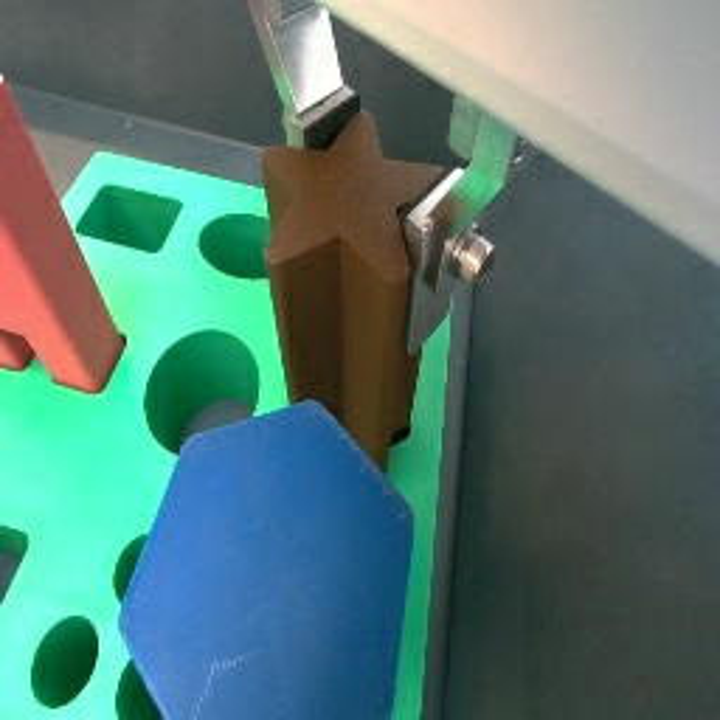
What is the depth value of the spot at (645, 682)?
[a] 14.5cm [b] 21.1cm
[a] 14.5cm
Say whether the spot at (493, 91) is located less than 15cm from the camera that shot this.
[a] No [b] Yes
[b] Yes
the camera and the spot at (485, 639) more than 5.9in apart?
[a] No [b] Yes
[b] Yes
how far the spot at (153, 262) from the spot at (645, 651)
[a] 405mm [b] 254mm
[b] 254mm
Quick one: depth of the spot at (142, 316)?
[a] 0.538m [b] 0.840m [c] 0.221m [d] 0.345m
[c] 0.221m
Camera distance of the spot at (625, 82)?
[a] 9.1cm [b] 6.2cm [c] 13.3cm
[b] 6.2cm
